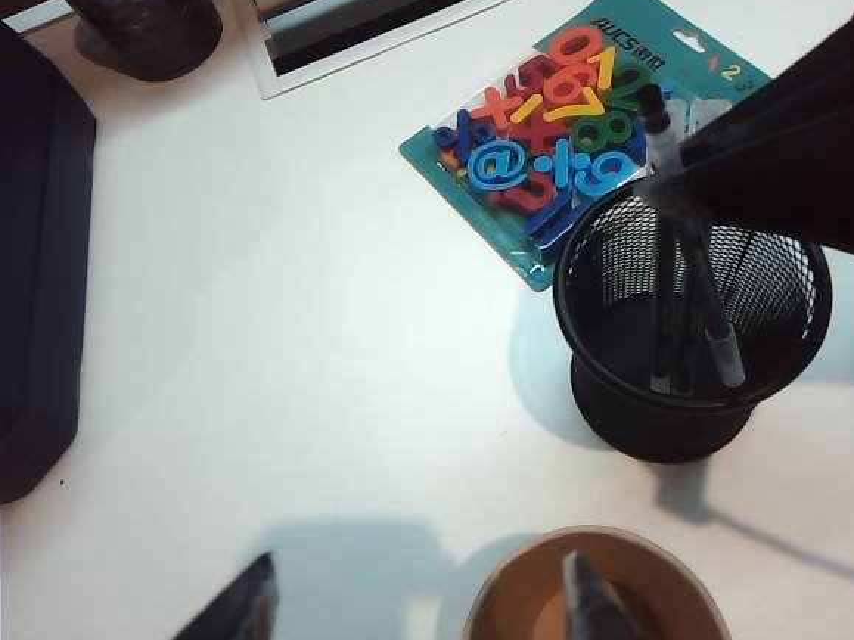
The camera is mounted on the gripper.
> How far must the arm move sideways so the gripper is aligned with the dark mug? A rough figure will do.
197 mm left.
> The pen container near (x=775, y=289) sits on which side of the fingers, left or right?
Right.
> How far should the end effector advance along its axis to be level with the dark mug? A rough figure will do.
380 mm.
